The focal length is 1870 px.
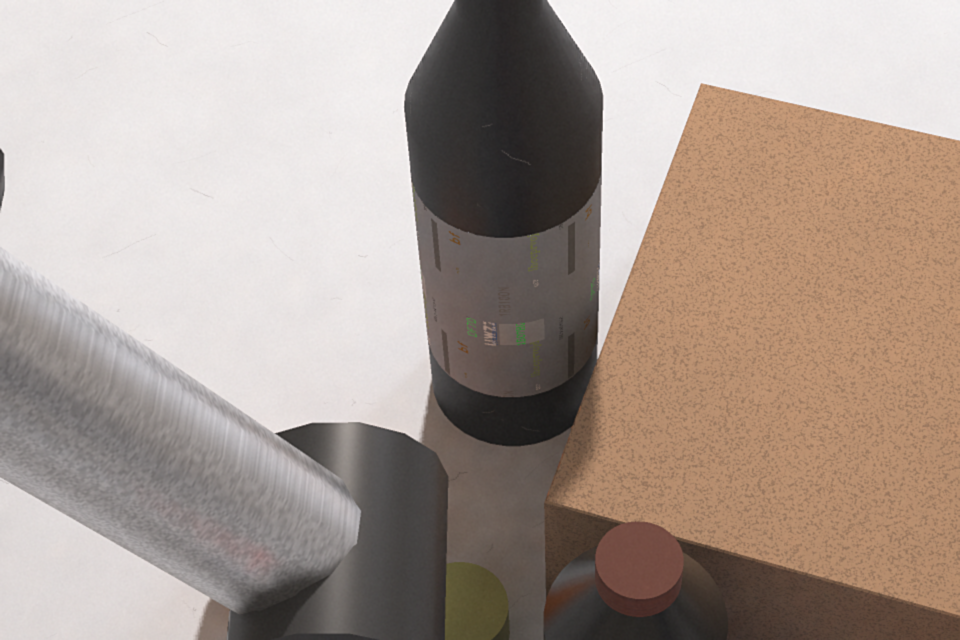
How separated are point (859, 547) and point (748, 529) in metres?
0.042

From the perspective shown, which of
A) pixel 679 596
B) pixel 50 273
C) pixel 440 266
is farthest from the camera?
pixel 50 273

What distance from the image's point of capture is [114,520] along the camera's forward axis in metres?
0.505

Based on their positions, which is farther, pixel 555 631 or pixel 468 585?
pixel 468 585

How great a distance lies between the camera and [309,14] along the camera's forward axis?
1.005m

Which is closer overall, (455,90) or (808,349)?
(455,90)

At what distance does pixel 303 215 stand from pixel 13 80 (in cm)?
18.5

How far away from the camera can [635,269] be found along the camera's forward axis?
792mm

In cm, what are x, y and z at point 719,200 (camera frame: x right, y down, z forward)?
(10.4, -5.2, 81.2)

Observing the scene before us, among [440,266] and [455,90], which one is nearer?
[455,90]

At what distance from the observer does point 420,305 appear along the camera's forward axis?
0.888 metres

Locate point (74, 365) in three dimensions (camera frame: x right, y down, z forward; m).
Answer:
(-0.103, 0.012, 0.477)

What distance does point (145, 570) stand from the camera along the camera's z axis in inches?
31.86

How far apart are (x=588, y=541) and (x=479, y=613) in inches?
2.33

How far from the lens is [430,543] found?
57.1 cm

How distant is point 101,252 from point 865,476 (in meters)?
0.394

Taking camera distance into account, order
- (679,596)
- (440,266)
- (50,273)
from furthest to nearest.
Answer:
(50,273) > (440,266) > (679,596)

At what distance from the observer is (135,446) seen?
0.493 m

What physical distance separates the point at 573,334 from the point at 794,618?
14.9 cm

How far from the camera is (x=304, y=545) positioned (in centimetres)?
53.8

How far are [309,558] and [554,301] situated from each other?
0.245 m

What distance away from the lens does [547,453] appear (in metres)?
0.837

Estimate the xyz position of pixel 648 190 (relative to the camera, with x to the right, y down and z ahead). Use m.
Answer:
(0.083, -0.064, 0.924)
